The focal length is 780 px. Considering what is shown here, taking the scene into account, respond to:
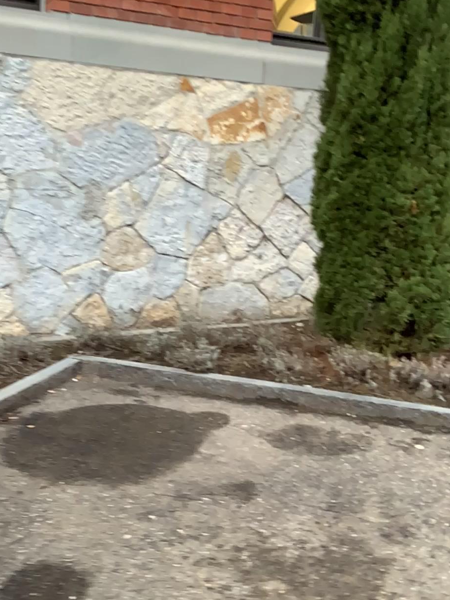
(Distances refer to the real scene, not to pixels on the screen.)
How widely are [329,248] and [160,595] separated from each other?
2.31 metres

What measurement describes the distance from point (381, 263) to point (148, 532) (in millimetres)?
2014

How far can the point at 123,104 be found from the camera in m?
4.84

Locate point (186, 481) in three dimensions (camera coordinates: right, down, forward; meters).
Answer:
(-0.16, 0.72, 3.18)

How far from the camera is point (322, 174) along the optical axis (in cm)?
421

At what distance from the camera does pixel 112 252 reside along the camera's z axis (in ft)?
16.3

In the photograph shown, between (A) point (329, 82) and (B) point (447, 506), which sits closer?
(B) point (447, 506)

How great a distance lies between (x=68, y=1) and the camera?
4661 mm

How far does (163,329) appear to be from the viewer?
4.74 m

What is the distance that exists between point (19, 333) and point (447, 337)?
2.42 metres

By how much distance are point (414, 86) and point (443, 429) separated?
171 centimetres

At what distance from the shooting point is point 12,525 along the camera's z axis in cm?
274

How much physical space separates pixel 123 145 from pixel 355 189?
161 cm

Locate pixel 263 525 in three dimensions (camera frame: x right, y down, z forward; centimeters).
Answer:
(14, 80, 285)

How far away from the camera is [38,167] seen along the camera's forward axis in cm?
469

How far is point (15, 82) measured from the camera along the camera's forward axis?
178 inches

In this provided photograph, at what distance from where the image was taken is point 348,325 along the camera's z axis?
4309 millimetres

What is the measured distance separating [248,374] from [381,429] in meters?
0.91

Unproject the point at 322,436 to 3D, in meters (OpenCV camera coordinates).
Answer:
(0.46, 0.64, 3.71)
